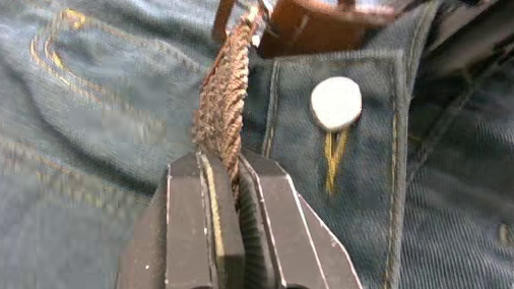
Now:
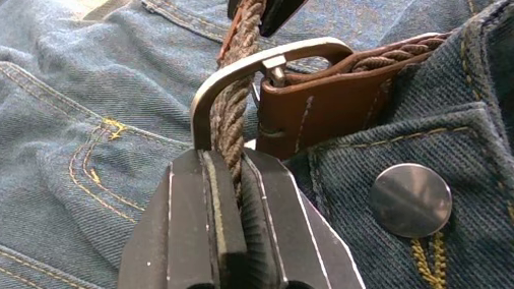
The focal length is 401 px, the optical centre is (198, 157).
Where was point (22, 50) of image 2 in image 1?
out of view
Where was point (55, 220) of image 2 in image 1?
out of view
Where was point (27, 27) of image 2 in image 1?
out of view
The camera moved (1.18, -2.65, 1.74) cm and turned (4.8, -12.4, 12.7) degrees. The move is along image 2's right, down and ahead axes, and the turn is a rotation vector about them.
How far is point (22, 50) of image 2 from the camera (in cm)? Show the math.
Match in image 1: out of view, so can't triangulate
Estimated depth ≈ 29.4 cm
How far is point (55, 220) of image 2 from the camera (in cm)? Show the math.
Match in image 1: out of view, so can't triangulate
Estimated depth ≈ 18.0 cm
